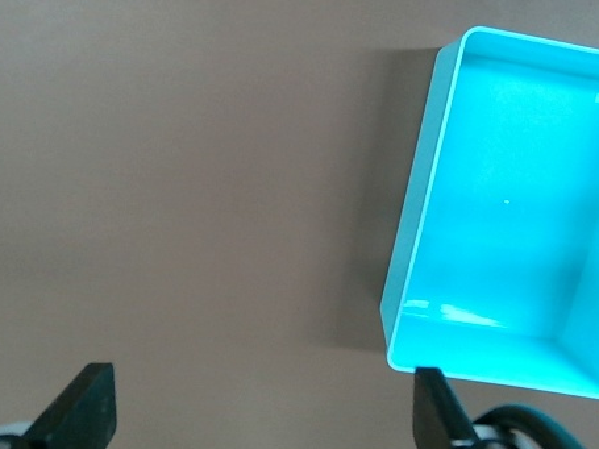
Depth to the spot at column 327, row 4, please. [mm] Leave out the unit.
497
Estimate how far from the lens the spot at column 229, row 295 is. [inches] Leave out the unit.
22.8
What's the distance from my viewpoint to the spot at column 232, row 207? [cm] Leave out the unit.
55.1
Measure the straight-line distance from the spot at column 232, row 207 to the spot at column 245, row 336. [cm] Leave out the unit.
15.2
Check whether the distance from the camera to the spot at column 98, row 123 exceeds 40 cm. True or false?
True.
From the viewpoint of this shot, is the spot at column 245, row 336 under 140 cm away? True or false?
True.
